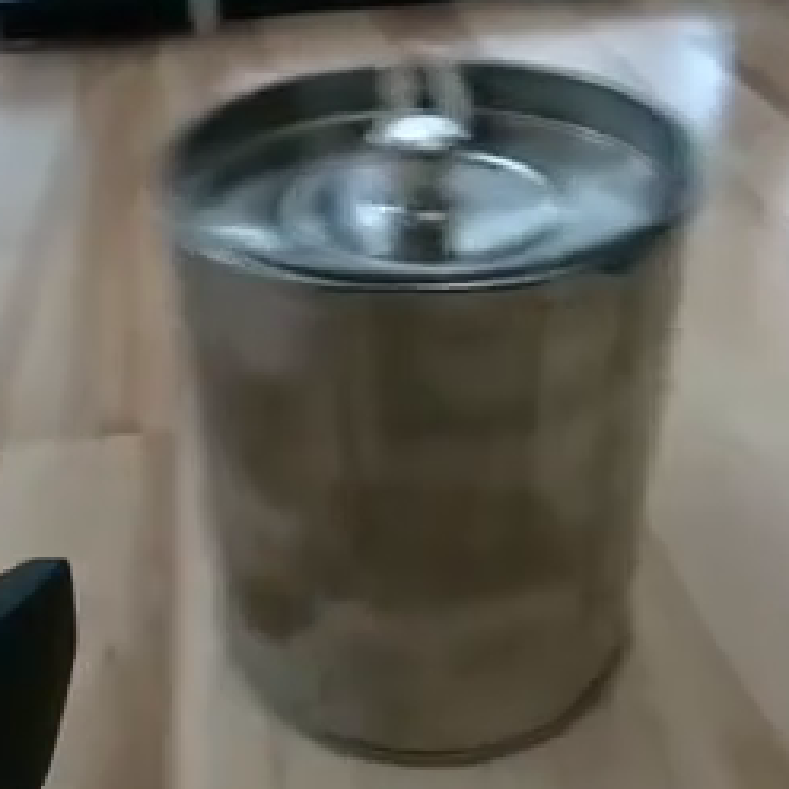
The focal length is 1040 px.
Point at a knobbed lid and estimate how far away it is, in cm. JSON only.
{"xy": [427, 173], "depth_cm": 13.9}
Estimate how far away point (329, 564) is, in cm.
14.9
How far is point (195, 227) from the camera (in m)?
0.130
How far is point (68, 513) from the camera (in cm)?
22.5
